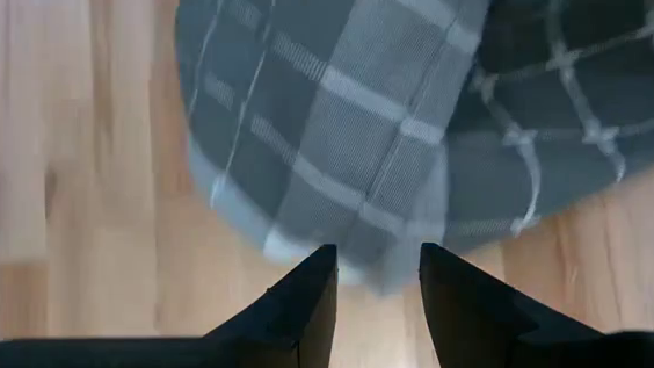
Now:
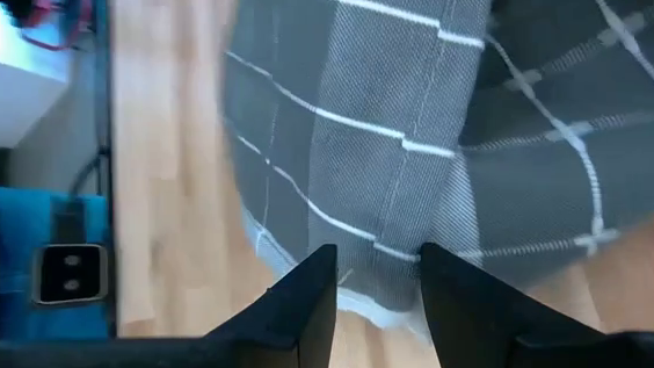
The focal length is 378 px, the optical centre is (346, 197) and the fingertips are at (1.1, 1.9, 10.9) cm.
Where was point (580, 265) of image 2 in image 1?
[501, 240]
